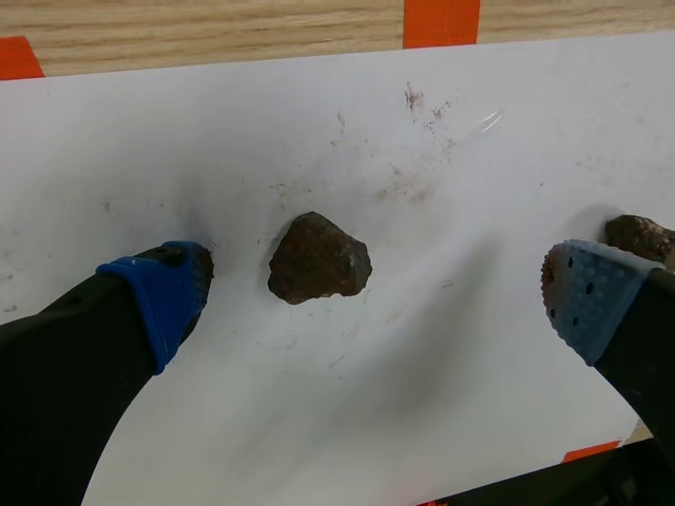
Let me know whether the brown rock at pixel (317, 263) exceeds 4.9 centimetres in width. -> No.
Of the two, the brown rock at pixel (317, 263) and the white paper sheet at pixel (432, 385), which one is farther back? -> The white paper sheet sits farther back.
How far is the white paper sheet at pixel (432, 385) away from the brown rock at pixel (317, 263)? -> 8.9 centimetres or so.
